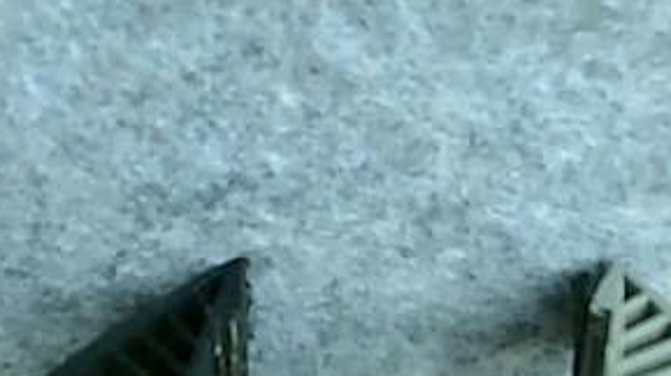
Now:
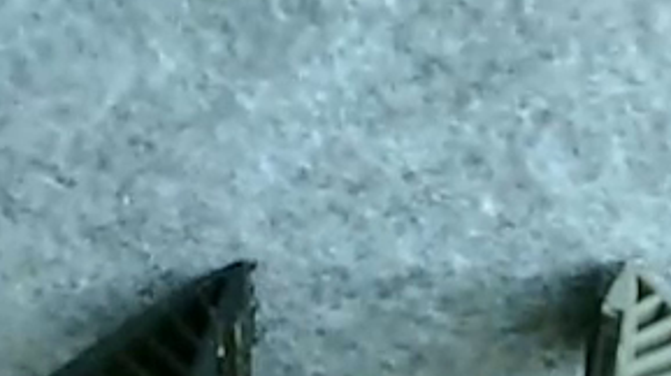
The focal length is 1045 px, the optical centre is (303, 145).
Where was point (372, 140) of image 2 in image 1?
[142, 46]
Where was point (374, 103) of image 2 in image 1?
[130, 7]
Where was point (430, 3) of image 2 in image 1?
out of view
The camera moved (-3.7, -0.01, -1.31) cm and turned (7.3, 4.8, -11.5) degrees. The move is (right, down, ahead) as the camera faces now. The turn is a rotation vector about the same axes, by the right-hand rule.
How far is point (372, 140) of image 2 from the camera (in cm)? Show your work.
Match in image 1: (142, 46)
Lens distortion: small
Without the rotation = (142, 46) rotated by (-7.3, -4.8, 11.5) degrees = (63, 139)
Parallax in x = 63 - 372 = -309 px
Pixels from centre = 63 - 303 = -240 px
Depth = (focal length * move right - pixels from centre * move ahead) / parallax = (1045 * (-3.7) - (-240) * (-1.31)) / (-309) = (-3866.5 - 314.4) / (-309) = -4180.9 / (-309) = 13.5 cm
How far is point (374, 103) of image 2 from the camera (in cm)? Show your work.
Match in image 1: (130, 7)
Lens distortion: small
Without the rotation = (130, 7) rotated by (-7.3, -4.8, 11.5) degrees = (60, 98)
Parallax in x = 60 - 374 = -314 px
Pixels from centre = 60 - 303 = -243 px
Depth = (focal length * move right - pixels from centre * move ahead) / parallax = (1045 * (-3.7) - (-243) * (-1.31)) / (-314) = (-3866.5 - 318.33) / (-314) = -4184.83 / (-314) = 13.3 cm
